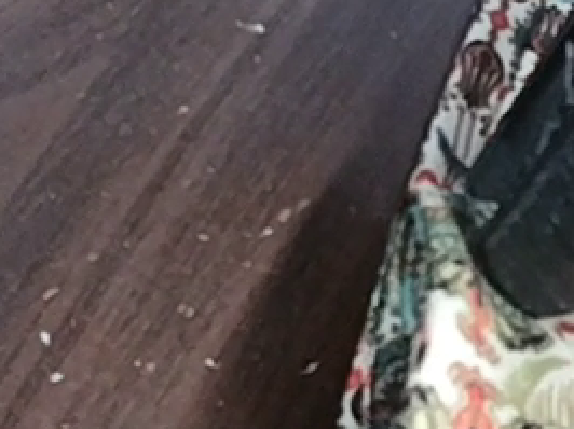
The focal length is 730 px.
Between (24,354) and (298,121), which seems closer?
(24,354)

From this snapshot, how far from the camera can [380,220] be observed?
0.14m

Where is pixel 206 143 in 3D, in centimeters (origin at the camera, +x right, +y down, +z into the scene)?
(-1.6, -1.3, 13.9)

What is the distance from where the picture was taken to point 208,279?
12.6cm

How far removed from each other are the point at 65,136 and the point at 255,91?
0.129ft

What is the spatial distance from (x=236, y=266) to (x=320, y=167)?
0.088 ft

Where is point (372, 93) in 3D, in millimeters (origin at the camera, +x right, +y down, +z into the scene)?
(18, -25, 151)

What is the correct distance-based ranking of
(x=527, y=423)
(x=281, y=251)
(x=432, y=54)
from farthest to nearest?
1. (x=432, y=54)
2. (x=281, y=251)
3. (x=527, y=423)

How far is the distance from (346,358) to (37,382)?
0.05 metres

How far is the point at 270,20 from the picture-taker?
15.6cm

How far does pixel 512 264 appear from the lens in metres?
0.09

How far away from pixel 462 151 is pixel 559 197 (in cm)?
5.2

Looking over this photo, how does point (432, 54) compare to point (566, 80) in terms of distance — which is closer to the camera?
point (566, 80)

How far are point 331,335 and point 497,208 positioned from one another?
4.2 cm

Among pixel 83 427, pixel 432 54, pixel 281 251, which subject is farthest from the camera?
pixel 432 54

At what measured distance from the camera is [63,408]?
0.11m

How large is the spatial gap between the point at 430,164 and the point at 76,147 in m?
0.07

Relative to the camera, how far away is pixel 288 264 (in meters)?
0.13

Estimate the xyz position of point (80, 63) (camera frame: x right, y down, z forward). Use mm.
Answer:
(-43, -30, 143)

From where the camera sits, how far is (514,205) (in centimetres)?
9.1

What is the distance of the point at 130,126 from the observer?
0.452 feet

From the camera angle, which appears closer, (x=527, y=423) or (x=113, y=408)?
(x=527, y=423)

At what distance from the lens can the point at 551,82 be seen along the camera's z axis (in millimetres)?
98
